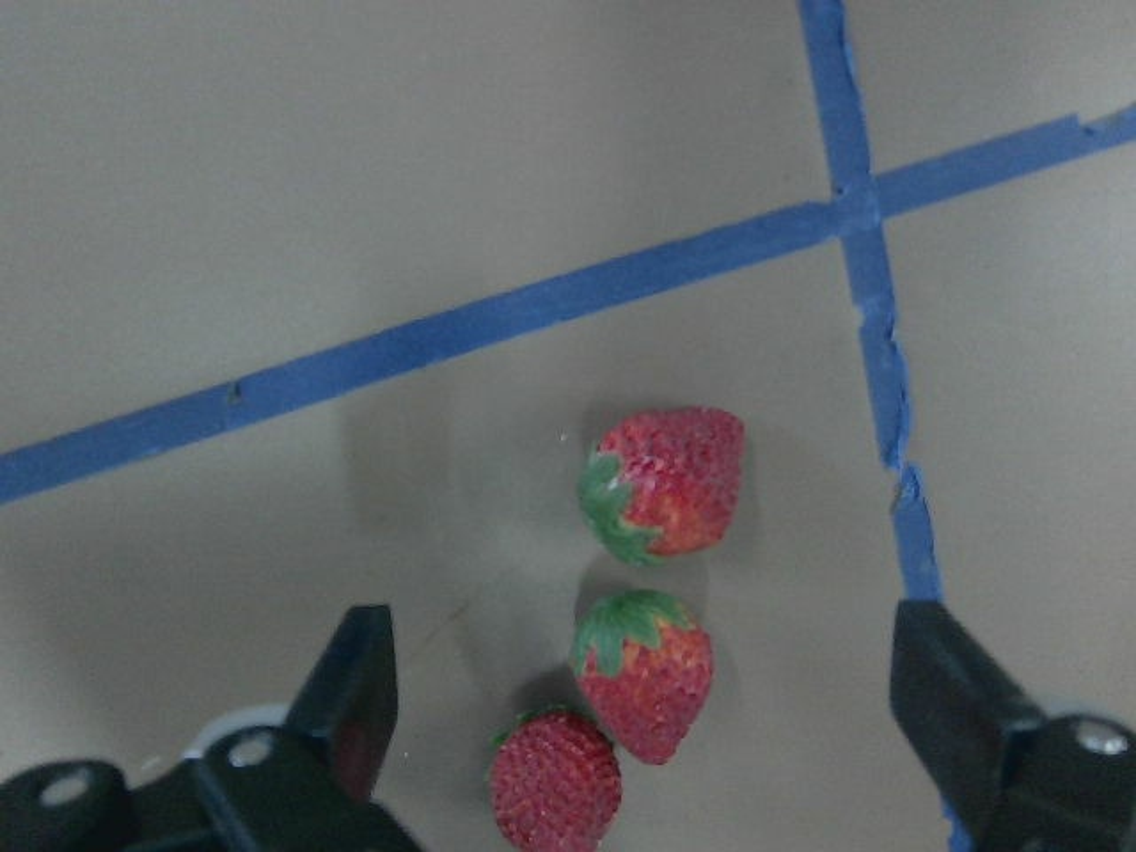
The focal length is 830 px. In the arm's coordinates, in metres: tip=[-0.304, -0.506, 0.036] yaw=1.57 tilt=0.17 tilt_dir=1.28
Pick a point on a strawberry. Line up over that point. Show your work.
Strawberry: at (661, 480)
Going straight down, the gripper lands at: (610, 552)
Error right in the image ~ 0.006 m
Error up in the image ~ 0.027 m
Image right, in the arm's axes = (cos(yaw), sin(yaw)) = (cos(1.57), sin(1.57)) = (0.001, 1.000)
Image up, in the arm's axes = (-sin(yaw), cos(yaw)) = (-1.000, 0.001)
Move = error right * image right + error up * image up = 0.006 * (0.001, 1.000) + 0.027 * (-1.000, 0.001) = (-0.027, 0.006) m
New position = tip + move = (-0.304, -0.506) + (-0.027, 0.006) = (-0.331, -0.500) m
Distance to move = sqrt((-0.027)**2 + 0.006**2) = 0.028 m
Lined up before the move (within 0.02 m)? 0.028 >= 0.02, so no
